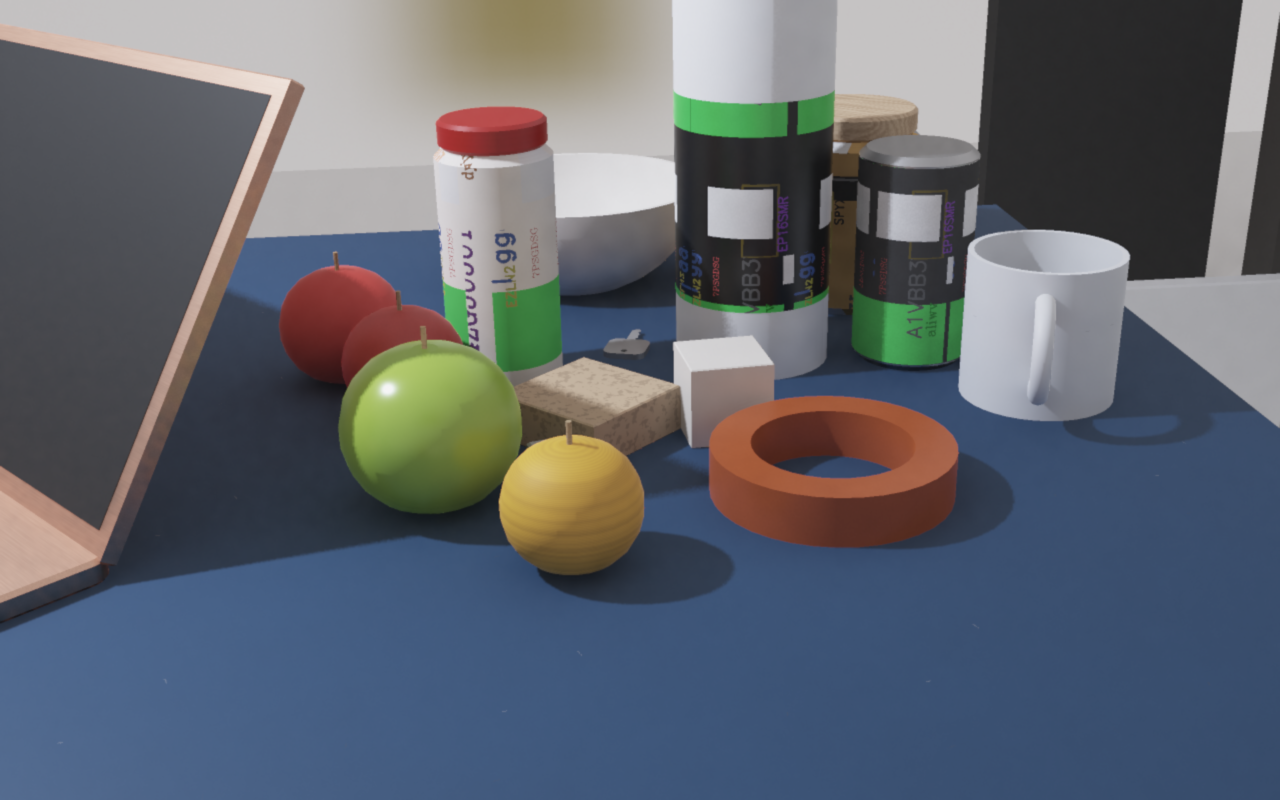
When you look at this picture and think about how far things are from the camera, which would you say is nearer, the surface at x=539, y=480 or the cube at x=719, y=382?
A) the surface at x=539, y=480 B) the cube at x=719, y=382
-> A)
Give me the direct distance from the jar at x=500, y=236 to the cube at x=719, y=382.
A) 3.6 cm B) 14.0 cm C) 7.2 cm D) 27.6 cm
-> B)
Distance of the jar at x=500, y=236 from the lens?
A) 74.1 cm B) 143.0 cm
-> A)
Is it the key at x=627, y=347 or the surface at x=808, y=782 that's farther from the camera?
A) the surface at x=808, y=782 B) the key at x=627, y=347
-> B)
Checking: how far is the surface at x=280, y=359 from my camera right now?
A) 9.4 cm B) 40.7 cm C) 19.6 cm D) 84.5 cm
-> D)
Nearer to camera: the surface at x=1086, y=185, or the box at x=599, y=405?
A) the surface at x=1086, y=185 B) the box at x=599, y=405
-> B)
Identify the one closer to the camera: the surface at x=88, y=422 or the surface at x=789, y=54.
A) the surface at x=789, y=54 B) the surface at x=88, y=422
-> B)
